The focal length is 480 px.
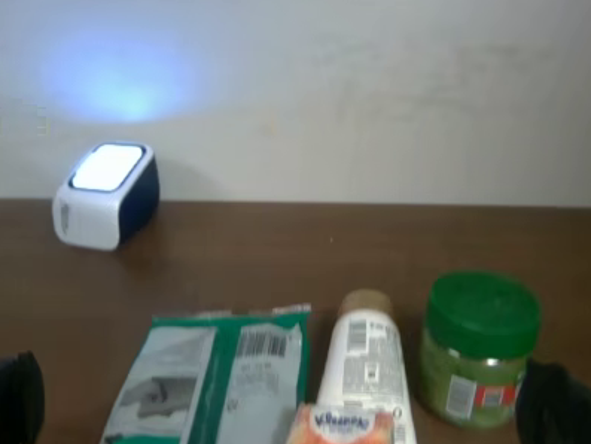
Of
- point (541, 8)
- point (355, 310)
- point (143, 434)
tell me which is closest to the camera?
point (143, 434)

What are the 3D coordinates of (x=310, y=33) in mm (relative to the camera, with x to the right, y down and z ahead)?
(16, -216, 551)

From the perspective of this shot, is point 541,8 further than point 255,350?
Yes

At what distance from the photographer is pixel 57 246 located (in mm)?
550

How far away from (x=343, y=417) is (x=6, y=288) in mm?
383

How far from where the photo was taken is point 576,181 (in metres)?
0.611

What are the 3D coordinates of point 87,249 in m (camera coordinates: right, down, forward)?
(-0.240, 0.032, 0.542)

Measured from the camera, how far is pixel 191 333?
15.40 inches

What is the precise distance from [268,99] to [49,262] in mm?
316

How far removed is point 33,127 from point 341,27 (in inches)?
16.59

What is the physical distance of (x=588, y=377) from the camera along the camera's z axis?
0.368 m

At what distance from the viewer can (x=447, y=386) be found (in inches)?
12.43

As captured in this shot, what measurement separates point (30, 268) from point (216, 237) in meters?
0.205

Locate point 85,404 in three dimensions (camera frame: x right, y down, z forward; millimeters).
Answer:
(-153, 132, 343)

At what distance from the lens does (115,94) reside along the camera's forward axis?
0.597m

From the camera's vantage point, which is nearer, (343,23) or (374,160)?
(343,23)

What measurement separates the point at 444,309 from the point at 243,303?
0.677ft

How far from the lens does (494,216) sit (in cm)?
60.4

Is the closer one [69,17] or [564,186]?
[69,17]

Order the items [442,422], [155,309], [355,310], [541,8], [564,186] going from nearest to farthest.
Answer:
[442,422]
[355,310]
[155,309]
[541,8]
[564,186]

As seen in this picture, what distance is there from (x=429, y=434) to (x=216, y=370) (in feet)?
0.493

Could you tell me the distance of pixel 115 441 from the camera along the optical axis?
0.972 ft

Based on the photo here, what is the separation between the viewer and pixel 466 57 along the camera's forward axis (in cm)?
55.3
